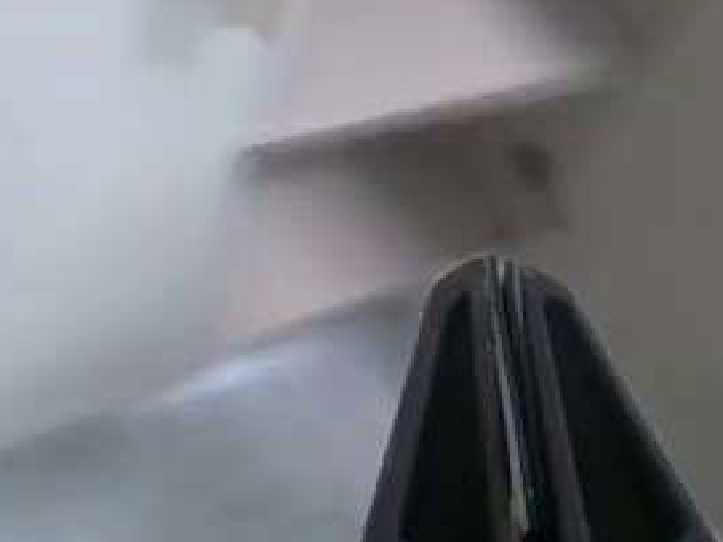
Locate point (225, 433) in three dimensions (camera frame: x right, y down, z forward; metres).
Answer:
(-0.132, 0.161, 0.864)

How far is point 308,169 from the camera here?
2.933 ft

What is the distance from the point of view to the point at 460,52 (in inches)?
25.99

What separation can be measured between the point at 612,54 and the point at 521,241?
9.52 inches

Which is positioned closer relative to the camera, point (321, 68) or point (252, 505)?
point (321, 68)

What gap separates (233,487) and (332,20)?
456 millimetres

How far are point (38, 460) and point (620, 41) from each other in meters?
0.628

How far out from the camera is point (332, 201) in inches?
35.17

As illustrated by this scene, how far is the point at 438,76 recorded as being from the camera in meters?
0.637

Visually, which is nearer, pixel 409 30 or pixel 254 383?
pixel 409 30

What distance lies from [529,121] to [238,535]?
0.490 meters

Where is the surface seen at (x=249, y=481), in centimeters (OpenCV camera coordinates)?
(-10.8, 20.7, 85.4)

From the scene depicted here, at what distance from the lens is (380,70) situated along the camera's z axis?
2.025 feet

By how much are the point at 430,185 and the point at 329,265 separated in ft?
0.539

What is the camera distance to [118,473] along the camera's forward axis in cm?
81.4

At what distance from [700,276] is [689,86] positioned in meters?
0.165

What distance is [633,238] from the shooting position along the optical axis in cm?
79.3

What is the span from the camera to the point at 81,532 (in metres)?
0.783

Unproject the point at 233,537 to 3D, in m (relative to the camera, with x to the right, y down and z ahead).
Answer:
(-0.120, 0.254, 0.827)

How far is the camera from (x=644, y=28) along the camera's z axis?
725 millimetres

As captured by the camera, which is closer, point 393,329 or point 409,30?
point 409,30
